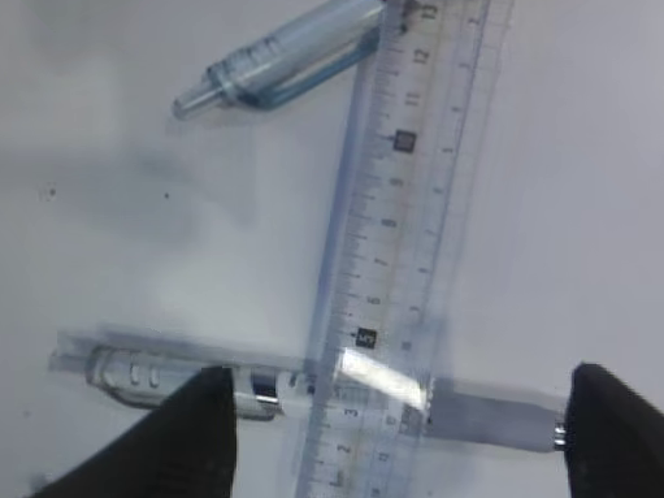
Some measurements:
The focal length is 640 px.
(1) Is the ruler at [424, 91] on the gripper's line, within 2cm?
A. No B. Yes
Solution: A.
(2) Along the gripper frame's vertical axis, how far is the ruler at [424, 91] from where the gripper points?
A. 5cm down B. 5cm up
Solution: B.
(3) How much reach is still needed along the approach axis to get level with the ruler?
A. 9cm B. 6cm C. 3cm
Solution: B.
